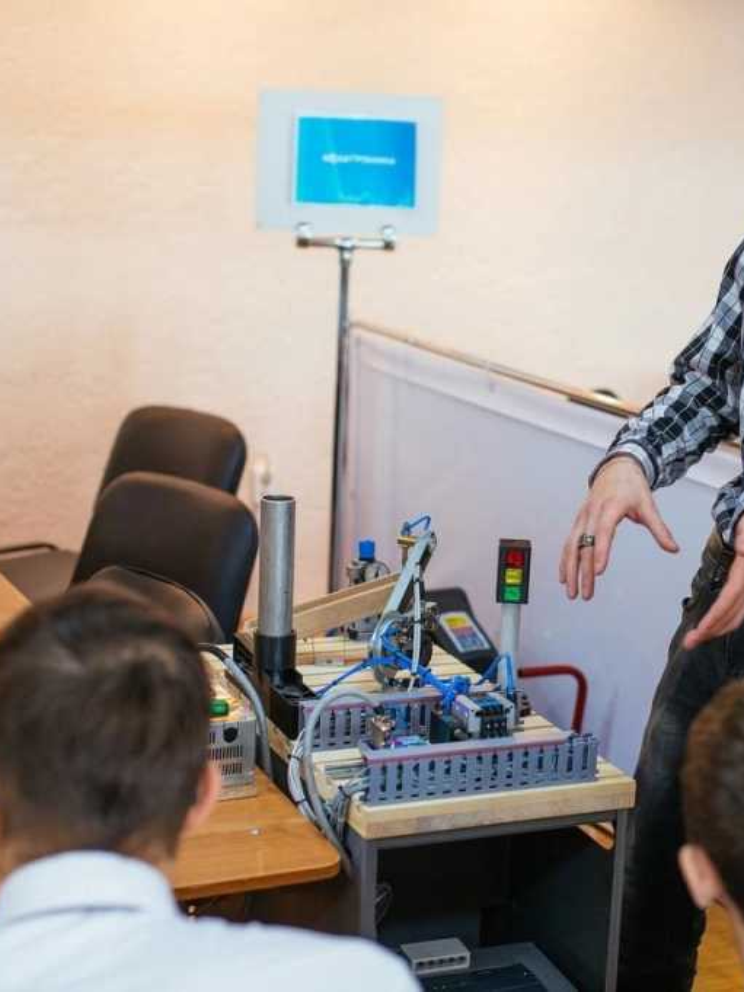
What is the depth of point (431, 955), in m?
2.248
